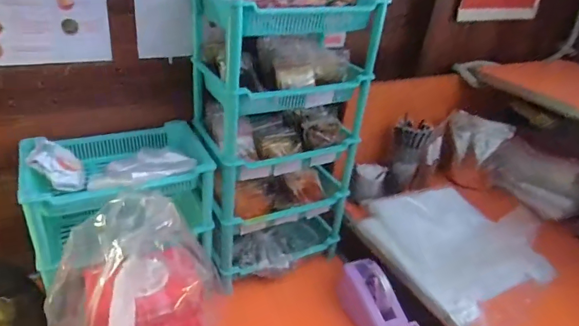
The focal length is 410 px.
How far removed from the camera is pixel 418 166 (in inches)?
42.87

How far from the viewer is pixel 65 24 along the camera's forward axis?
0.657 metres

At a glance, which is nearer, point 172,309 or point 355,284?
point 172,309

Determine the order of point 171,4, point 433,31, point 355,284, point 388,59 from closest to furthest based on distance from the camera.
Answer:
point 171,4, point 355,284, point 433,31, point 388,59

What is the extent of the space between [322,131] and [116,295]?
50.4 centimetres

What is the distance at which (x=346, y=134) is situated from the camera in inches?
33.42

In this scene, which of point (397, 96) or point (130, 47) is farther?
point (397, 96)

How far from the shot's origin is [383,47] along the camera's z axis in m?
1.174

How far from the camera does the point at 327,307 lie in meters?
0.915

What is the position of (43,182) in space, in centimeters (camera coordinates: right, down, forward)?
(-40.4, 3.2, 64.0)

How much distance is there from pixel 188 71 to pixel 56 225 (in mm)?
370

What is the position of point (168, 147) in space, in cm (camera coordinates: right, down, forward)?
(-23.7, -3.0, 77.3)

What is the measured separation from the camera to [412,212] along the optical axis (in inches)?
38.17

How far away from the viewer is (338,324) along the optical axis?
2.913 ft

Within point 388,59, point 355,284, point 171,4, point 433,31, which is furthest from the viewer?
point 388,59

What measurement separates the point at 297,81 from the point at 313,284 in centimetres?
48.6

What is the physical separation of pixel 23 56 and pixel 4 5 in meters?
0.083

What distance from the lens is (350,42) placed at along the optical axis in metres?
0.945

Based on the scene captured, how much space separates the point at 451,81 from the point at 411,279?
1.709 ft

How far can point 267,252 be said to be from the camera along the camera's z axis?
0.901 meters

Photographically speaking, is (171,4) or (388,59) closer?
(171,4)

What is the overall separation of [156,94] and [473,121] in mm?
782

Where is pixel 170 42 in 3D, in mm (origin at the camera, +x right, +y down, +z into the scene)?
(-225, -228, 749)
